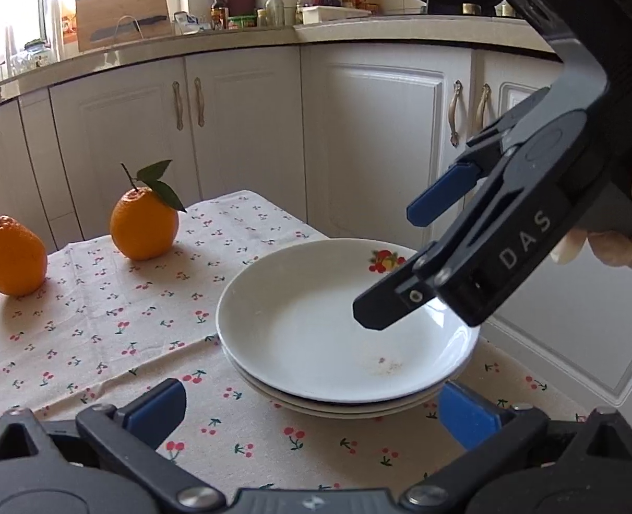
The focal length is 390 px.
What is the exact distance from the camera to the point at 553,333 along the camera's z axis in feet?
2.378

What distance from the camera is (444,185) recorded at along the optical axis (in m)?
0.238

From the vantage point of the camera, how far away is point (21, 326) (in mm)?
316

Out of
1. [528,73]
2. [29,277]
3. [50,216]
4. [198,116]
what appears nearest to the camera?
[29,277]

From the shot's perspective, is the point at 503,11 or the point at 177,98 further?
the point at 177,98

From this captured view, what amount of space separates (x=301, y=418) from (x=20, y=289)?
1.166 feet

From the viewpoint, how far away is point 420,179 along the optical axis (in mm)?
923

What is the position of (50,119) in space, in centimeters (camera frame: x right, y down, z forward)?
(-68.6, -37.5, 79.7)

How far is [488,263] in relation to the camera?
109mm

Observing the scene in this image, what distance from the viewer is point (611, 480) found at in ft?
0.154

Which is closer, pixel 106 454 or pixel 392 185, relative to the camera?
pixel 106 454

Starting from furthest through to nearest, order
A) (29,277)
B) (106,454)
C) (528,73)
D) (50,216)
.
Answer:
(50,216) → (528,73) → (29,277) → (106,454)

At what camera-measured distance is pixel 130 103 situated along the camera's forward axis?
91.8 centimetres

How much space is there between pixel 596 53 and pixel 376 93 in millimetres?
917

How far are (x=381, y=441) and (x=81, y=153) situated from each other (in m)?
1.032

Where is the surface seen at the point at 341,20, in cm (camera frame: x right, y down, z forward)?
(6.8, -62.8, 89.3)

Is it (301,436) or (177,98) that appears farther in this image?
(177,98)

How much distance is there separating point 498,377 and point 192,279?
0.991 feet

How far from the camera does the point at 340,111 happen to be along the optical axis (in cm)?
109.2

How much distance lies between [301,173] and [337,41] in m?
0.501

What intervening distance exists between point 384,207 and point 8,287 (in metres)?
0.927

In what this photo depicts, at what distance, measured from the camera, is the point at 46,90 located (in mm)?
756

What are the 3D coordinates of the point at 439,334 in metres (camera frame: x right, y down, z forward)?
(0.089, 0.055, 0.268)
